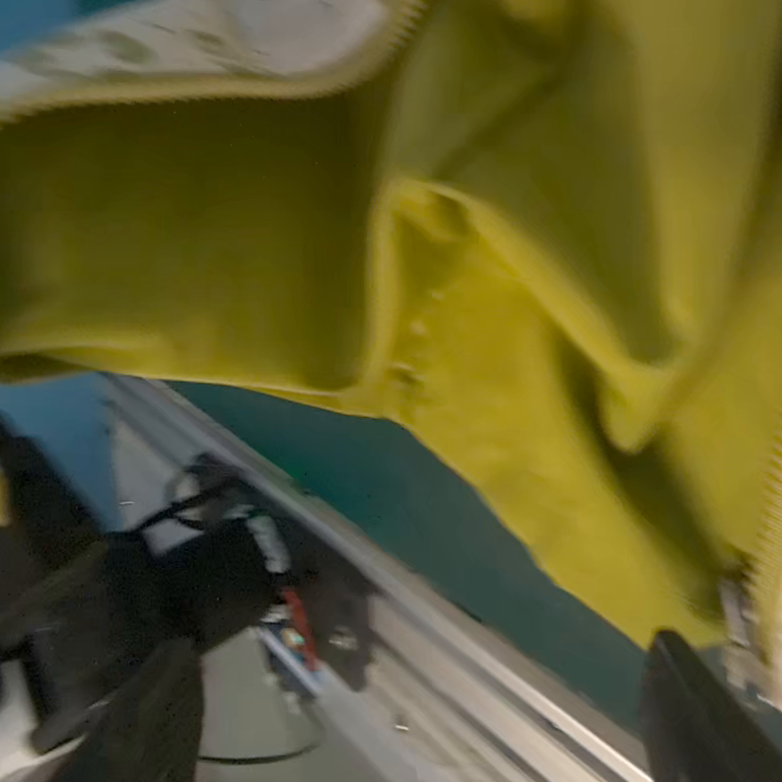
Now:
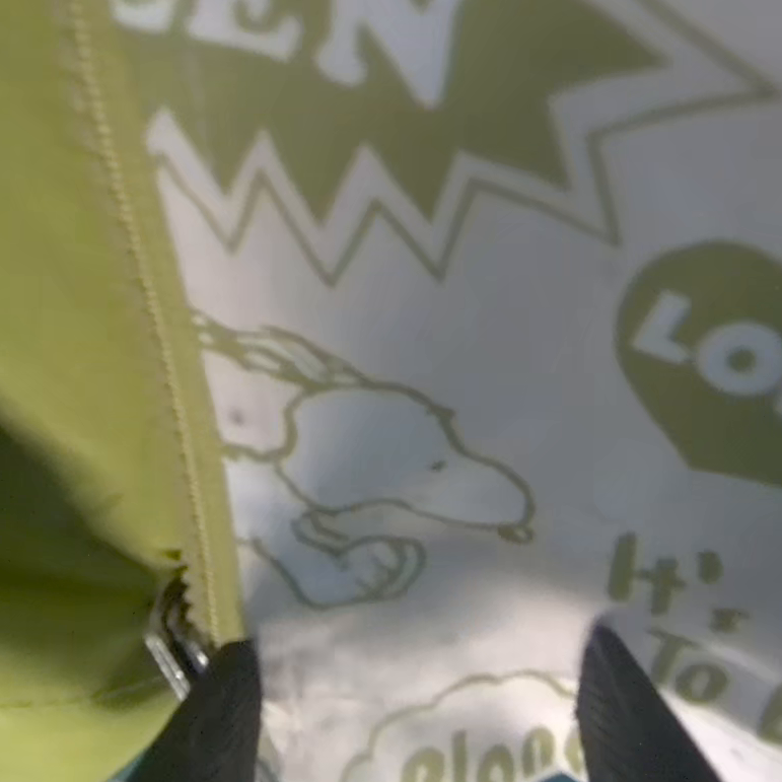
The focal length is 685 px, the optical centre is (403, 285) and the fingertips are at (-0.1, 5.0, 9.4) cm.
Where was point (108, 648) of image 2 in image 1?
[696, 584]
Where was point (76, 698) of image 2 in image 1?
[681, 599]
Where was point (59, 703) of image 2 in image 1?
[675, 597]
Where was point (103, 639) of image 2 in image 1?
[695, 579]
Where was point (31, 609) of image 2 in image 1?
[672, 548]
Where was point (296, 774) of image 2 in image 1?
out of view
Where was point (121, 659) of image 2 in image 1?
[701, 593]
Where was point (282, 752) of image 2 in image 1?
[777, 683]
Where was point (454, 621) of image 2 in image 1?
out of view
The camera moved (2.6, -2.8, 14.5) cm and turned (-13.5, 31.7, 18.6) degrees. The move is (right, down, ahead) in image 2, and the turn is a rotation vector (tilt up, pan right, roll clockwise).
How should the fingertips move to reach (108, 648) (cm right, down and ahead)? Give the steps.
Same point in image 1: (696, 584)
Lens distortion: small
With the camera's turn undone = (696, 584) rotated by (13.5, -31.7, -18.6) degrees = (343, 354)
Shift in y = 354 − 648 = -294 px
Pixels from centre = 354 − 285 = 69 px
Depth = (focal length × move down − pixels from centre × move ahead) ÷ shift = (685 × (-2.8) − 69 × 14.5) ÷ (-294) = (-1918 − 1000.5) ÷ (-294) = -2918.5 ÷ (-294) = 9.9 cm
Right of the camera ≈ -4.3 cm
Down from the camera ≈ 5.0 cm
From the fingertips = (right, down, depth) − fingertips = (-4.3, 5.0, 9.9) − (-0.1, 5.0, 9.4) = (-4.2, 0.0, 0.5) cm
Is that point where the fingertips would close? maybe
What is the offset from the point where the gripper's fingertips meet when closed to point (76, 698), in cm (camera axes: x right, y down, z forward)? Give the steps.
Same point in image 1: (681, 599)
Lens distortion: small
With the camera's turn undone = (681, 599) rotated by (13.5, -31.7, -18.6) degrees = (336, 370)
Shift in y = 370 − 698 = -328 px
Pixels from centre = 370 − 285 = 85 px
Depth = (focal length × move down − pixels from centre × move ahead) ÷ shift = (685 × (-2.8) − 85 × 14.5) ÷ (-328) = (-1918 − 1232.5) ÷ (-328) = -3150.5 ÷ (-328) = 9.6 cm
Right of the camera ≈ -4.6 cm
Down from the camera ≈ 5.4 cm
From the fingertips = (right, down, depth) − fingertips = (-4.6, 5.4, 9.6) − (-0.1, 5.0, 9.4) = (-4.5, 0.4, 0.2) cm
Is that point where the fingertips would close? maybe
